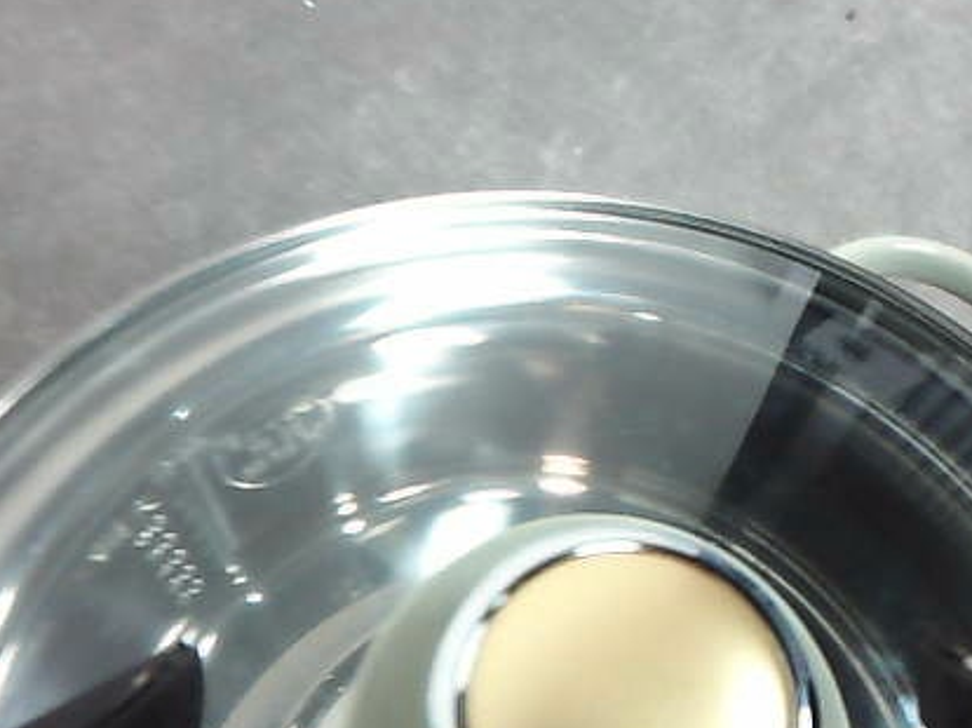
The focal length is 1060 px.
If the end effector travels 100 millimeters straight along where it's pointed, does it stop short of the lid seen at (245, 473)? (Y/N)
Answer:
N
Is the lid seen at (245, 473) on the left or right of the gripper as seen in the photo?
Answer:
left
